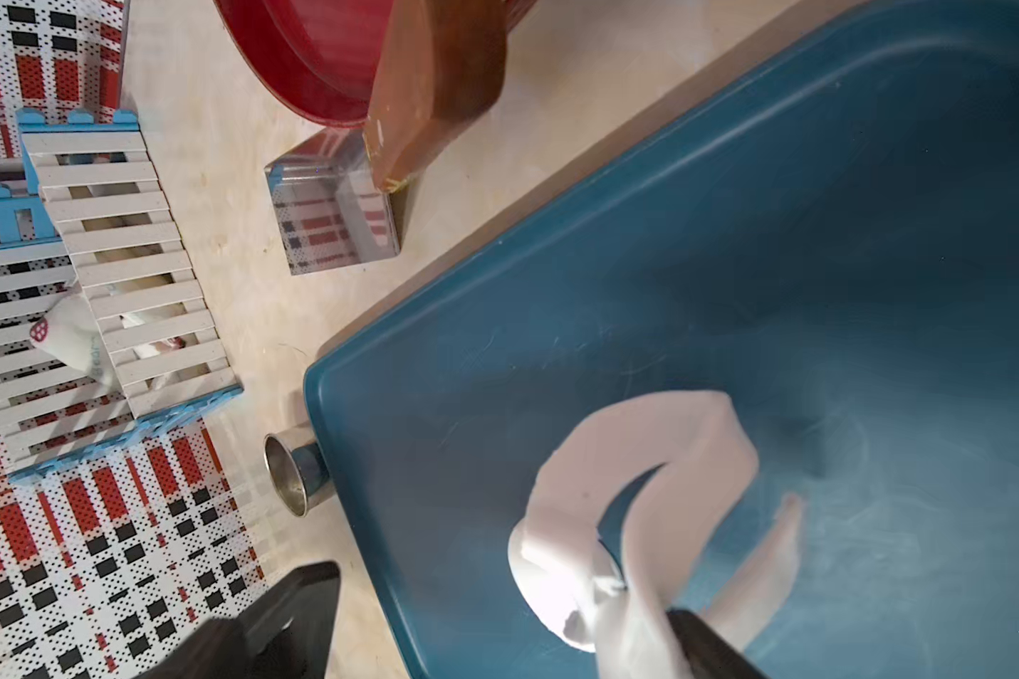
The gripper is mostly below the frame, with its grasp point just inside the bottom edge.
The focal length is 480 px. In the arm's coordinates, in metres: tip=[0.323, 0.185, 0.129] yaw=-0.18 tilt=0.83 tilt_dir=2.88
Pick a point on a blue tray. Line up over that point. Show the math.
Blue tray: at (848, 252)
Where the gripper would land: (687, 445)
Offset right in the image ≈ 0.028 m
Offset up in the image ≈ 0.065 m
Image right, in the arm's axes = (cos(yaw), sin(yaw)) = (cos(-0.18), sin(-0.18)) = (0.984, -0.179)
Image up, in the arm's axes = (-sin(yaw), cos(yaw)) = (0.179, 0.984)
Move = offset right * image right + offset up * image up = 0.028 * (0.984, -0.179) + 0.065 * (0.179, 0.984) = (0.039, 0.059) m
Goal = tip + move = (0.323, 0.185) + (0.039, 0.059) = (0.362, 0.244) m
Length of the move = sqrt(0.039^2 + 0.059^2) = 0.071 m
Lined up already (within 0.02 m)? 0.071 >= 0.02, so no
